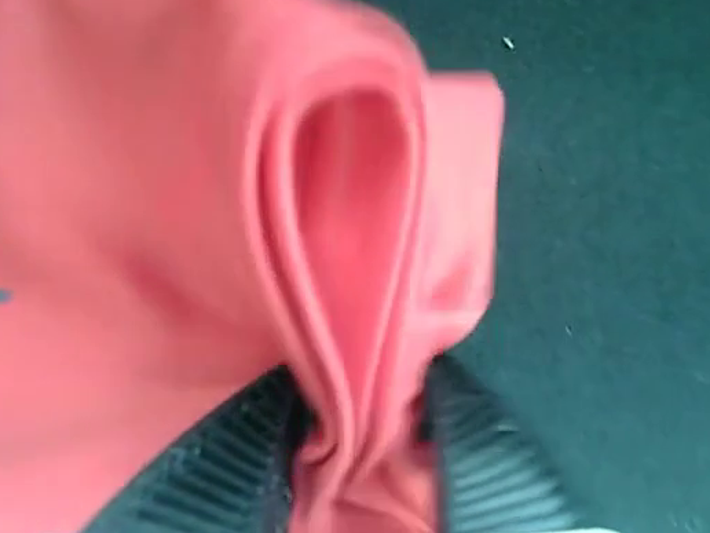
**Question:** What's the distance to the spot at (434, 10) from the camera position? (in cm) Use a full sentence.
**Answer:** The range from the camera to the spot at (434, 10) is 17.1 cm.

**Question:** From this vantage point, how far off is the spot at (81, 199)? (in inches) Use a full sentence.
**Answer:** The camera is separated from the spot at (81, 199) by 5.3 in.

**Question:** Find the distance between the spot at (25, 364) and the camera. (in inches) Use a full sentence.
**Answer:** The estimated depth of the spot at (25, 364) from the camera is 5.3 in.

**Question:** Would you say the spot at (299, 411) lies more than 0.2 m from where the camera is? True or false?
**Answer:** False.

